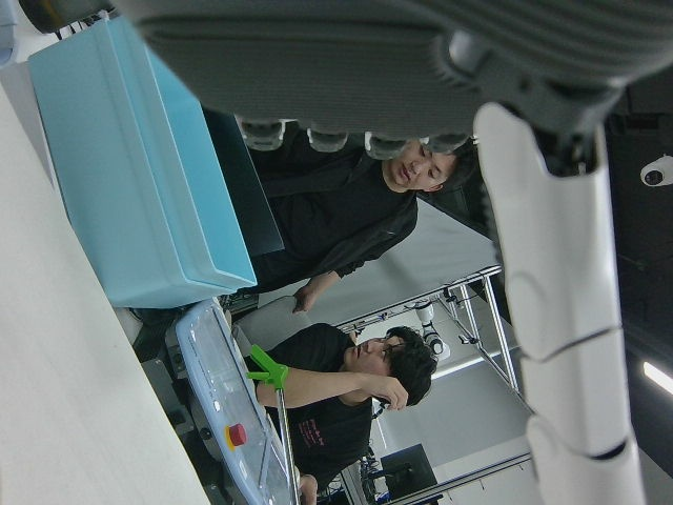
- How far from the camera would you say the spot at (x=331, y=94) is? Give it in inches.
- 3.4 inches
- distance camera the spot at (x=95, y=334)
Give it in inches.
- 18.3 inches
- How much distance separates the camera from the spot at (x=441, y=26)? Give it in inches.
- 2.7 inches
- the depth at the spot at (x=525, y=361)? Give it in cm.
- 9.6 centimetres
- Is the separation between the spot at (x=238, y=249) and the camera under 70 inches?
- yep
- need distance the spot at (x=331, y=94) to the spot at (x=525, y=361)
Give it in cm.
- 6.4 centimetres
